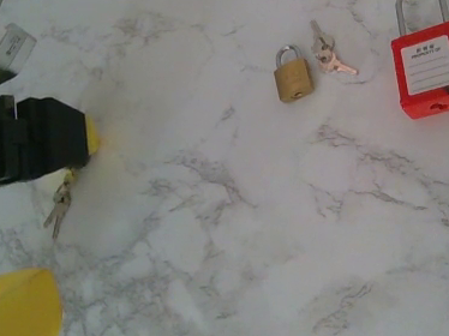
Seen from the camera, in which direction would pushing the brass padlock at x=293, y=73 sideways first bring it nearer to the red padlock at x=435, y=76: right or left?
Answer:
right
If the brass padlock at x=293, y=73 were in the middle of the frame, which direction, left or right, would the camera turn to put the red padlock at x=435, y=76 there instead?
Answer:
right
